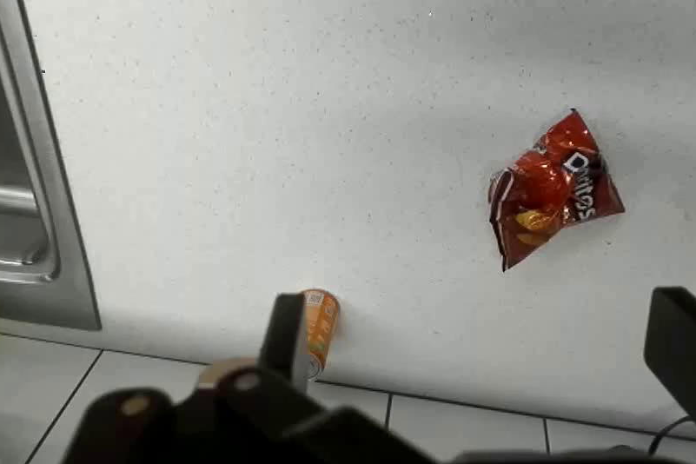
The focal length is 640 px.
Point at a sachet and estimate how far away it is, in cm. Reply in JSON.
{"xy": [555, 187], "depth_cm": 58.4}
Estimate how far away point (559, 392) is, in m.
0.780
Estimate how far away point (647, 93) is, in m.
0.559
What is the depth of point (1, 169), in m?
0.800
